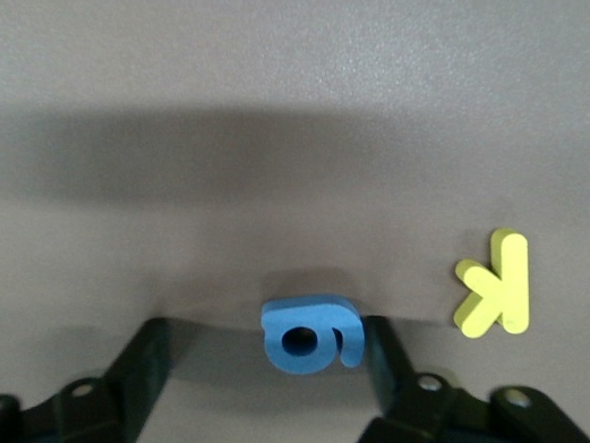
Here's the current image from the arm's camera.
Input: am i left of the blue letter at 311,332
1: Yes 2: No
Output: 1
